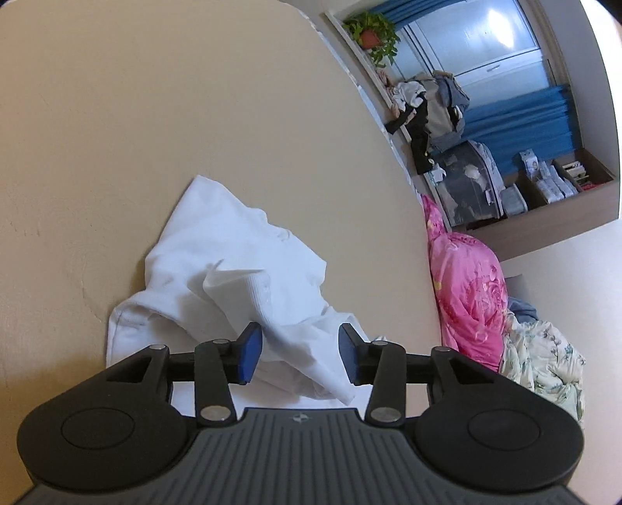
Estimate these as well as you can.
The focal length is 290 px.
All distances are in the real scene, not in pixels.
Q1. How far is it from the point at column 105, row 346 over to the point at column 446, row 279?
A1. 1242 mm

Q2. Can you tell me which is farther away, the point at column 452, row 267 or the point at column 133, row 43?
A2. The point at column 452, row 267

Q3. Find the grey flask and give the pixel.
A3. Not in view

